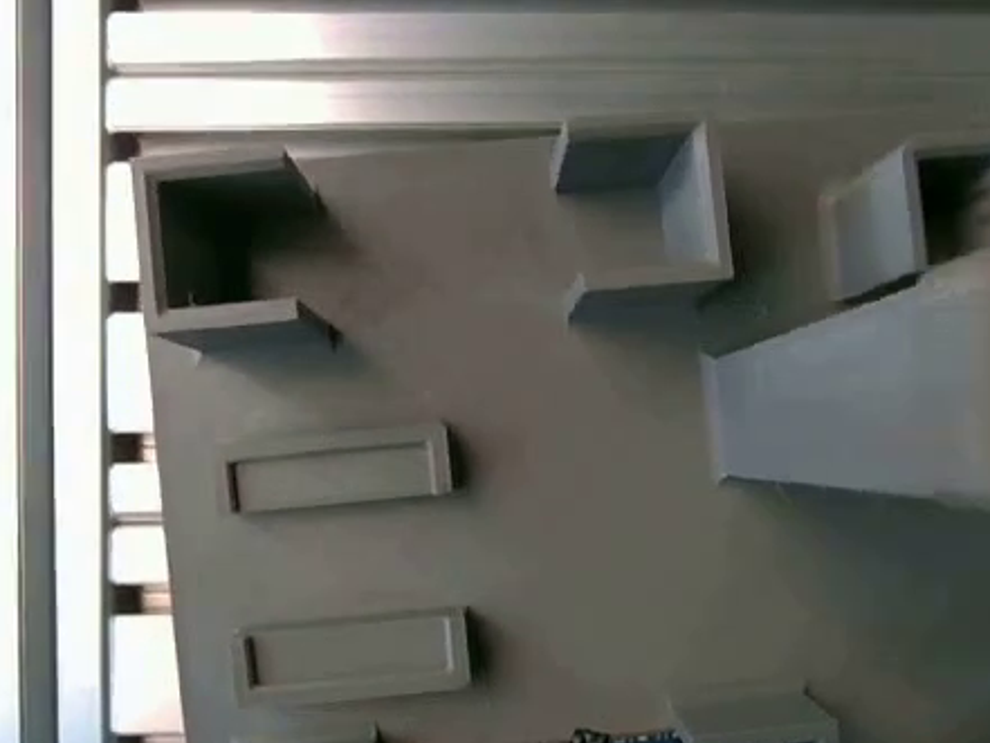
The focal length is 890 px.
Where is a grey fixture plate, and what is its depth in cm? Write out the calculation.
Pixel: (625, 582)
Endpoints: (497, 143), (608, 730)
Size in the image = sqrt((608 - 497)^2 + (730 - 143)^2) = 597 px
True size: about 15.3 cm
Depth = focal length * true size / size in the image = 890 * 15.3 / 597 = 22.8 cm
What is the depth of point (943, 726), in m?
0.231
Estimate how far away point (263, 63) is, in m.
0.235
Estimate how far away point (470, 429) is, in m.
0.228
